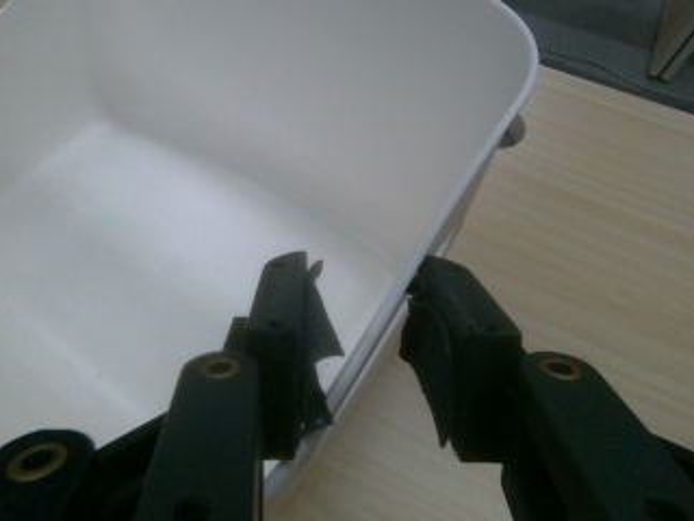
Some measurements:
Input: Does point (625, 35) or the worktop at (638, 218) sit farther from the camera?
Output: point (625, 35)
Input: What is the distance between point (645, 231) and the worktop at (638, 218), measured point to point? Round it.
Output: 1 centimetre
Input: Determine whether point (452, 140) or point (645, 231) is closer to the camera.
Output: point (452, 140)
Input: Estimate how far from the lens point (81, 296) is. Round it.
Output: 24 centimetres
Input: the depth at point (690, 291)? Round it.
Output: 28 centimetres
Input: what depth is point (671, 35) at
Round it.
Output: 137 centimetres
